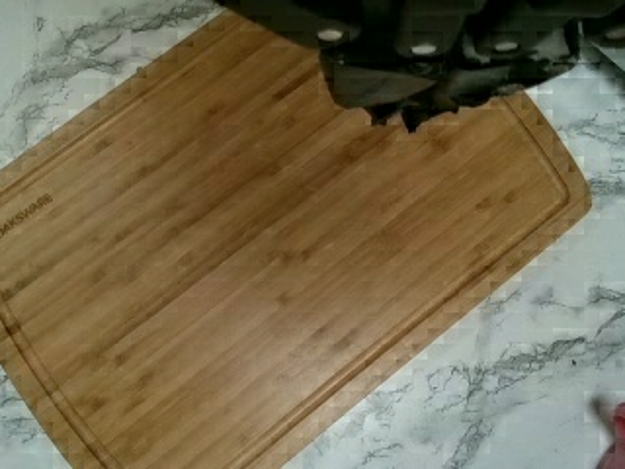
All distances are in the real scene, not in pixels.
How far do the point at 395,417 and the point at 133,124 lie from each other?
0.290 m

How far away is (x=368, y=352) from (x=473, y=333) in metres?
0.079

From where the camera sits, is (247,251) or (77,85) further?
(77,85)

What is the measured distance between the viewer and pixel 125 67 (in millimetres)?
483

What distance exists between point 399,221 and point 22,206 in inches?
11.06

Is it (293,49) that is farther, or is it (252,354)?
(293,49)

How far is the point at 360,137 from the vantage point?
0.454 metres

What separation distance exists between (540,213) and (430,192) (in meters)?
0.082

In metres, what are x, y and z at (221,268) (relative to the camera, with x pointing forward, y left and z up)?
(0.434, 0.066, -0.025)

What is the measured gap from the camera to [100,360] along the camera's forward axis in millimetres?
423

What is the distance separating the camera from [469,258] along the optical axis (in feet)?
1.449

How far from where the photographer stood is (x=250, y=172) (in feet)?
1.470

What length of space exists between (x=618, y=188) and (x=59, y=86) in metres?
0.444

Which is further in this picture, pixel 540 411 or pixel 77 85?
pixel 77 85

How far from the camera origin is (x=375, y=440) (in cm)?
42.4

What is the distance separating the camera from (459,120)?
457mm

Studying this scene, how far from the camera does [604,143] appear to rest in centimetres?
47.5

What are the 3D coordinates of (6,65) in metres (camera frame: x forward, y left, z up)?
(0.480, 0.248, 0.137)

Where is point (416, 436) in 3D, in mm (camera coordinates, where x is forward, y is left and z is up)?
(426, -73, -141)

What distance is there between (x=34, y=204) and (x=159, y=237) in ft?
0.325

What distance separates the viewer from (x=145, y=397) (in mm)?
419
